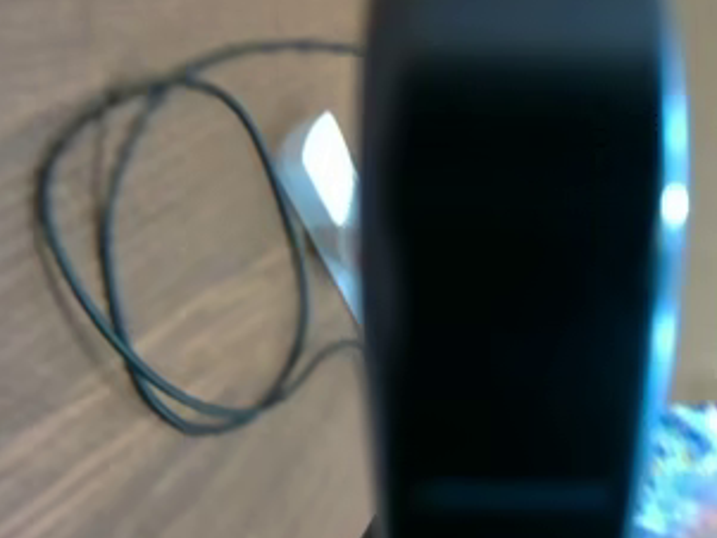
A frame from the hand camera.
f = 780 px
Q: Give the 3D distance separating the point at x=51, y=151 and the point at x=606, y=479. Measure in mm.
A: 336 mm
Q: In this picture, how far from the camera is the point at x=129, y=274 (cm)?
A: 38.6 cm
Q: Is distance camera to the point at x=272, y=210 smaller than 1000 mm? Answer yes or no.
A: yes
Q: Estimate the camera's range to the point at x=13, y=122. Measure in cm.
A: 33.2 cm
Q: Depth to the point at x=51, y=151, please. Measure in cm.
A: 34.9 cm
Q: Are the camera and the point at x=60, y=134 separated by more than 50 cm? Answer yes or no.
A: no
